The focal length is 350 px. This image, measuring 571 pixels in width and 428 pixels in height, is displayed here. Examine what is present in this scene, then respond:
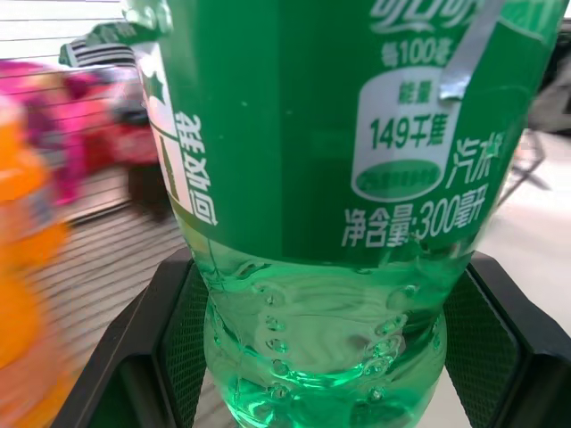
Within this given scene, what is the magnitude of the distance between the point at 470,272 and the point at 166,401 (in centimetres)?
6.5

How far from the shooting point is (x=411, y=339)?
0.07 meters

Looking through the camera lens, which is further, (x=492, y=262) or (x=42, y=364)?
(x=42, y=364)

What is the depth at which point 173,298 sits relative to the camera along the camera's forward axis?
68mm

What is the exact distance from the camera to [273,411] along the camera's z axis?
0.230 feet

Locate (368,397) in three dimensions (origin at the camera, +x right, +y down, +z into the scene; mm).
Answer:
(16, 36, 68)

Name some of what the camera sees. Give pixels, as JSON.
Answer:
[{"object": "bottle", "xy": [339, 223]}]

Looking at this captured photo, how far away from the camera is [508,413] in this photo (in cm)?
6.2

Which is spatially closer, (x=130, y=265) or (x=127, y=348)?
(x=127, y=348)

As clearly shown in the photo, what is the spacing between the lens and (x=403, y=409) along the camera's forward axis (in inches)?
2.82

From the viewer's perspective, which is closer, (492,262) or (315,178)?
(315,178)

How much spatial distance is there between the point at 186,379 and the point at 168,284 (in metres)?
0.02

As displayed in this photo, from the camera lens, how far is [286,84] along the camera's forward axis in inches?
1.81

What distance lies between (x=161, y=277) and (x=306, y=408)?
0.04m

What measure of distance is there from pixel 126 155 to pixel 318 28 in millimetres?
287

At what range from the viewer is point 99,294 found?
0.27m

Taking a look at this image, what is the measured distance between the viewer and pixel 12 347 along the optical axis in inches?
5.83

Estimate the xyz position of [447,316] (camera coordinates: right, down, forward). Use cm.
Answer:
(3.6, 2.3, 7.8)
